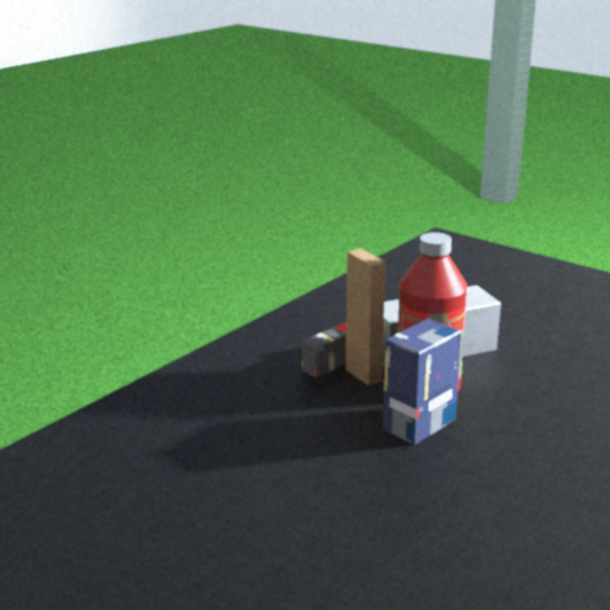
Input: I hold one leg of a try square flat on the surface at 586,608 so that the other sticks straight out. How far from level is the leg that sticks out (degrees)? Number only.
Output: 90
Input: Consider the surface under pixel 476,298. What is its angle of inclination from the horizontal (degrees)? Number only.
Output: 0
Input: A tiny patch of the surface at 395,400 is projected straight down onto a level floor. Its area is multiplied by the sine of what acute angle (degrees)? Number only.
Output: 0
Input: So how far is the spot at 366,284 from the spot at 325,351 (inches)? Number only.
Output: 4
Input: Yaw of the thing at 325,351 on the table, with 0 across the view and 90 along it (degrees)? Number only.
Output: 42
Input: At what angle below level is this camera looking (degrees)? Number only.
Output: 25
